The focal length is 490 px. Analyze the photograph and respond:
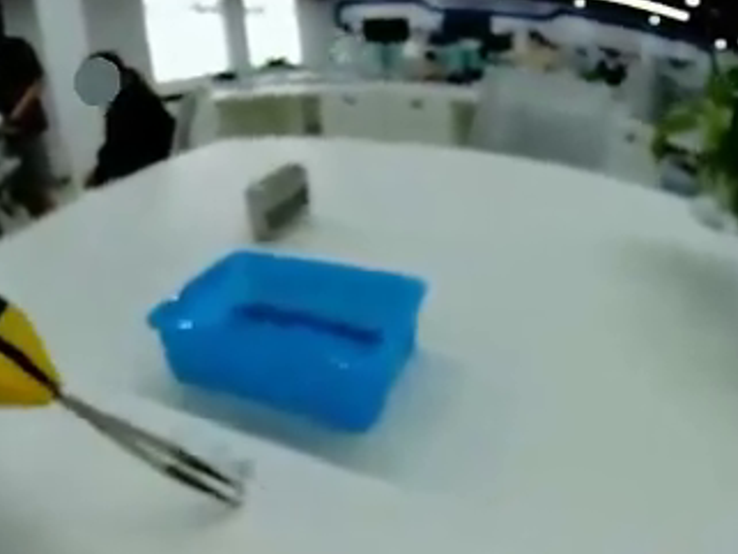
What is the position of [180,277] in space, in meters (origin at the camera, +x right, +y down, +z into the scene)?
(-0.200, -0.004, 0.491)

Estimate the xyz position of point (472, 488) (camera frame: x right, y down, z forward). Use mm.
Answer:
(62, 117, 252)

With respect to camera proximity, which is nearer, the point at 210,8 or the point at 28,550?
the point at 28,550

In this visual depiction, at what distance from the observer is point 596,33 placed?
13.687 ft

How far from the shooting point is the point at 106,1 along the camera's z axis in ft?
9.891

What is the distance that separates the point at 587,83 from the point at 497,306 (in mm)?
1380

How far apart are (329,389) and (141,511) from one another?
0.436ft

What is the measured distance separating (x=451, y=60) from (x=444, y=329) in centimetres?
525.4

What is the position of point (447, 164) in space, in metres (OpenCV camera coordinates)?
(0.153, -0.220, 0.914)

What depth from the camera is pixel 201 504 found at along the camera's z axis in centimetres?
23.5

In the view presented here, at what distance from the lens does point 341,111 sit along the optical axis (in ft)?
9.047

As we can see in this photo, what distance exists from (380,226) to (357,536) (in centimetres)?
43.4

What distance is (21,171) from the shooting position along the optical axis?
192.9cm

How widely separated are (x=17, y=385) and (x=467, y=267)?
430 mm

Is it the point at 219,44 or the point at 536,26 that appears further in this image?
the point at 219,44

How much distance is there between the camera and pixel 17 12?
3.008 metres

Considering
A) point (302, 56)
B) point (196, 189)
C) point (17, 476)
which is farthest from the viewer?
point (302, 56)

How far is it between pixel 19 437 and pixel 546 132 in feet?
5.305

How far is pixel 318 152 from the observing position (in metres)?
1.003

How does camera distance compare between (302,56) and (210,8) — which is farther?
(302,56)

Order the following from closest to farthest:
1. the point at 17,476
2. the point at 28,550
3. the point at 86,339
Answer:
1. the point at 28,550
2. the point at 17,476
3. the point at 86,339

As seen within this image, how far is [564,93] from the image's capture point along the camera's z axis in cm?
147.2

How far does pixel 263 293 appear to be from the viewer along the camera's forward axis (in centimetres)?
40.8
